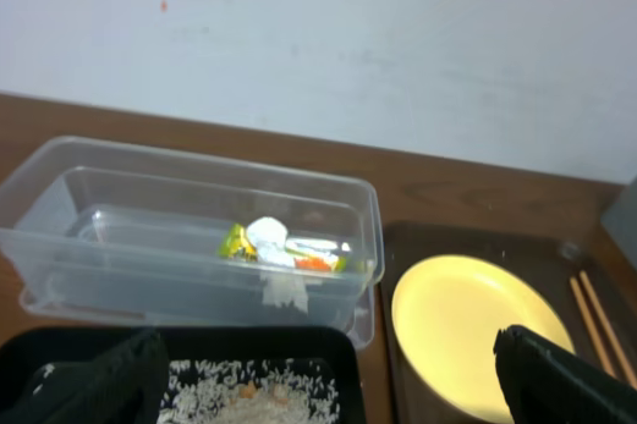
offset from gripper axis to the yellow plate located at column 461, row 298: right: 0.144 meters, down: 0.208 meters
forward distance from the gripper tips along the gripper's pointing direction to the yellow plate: 0.276 meters
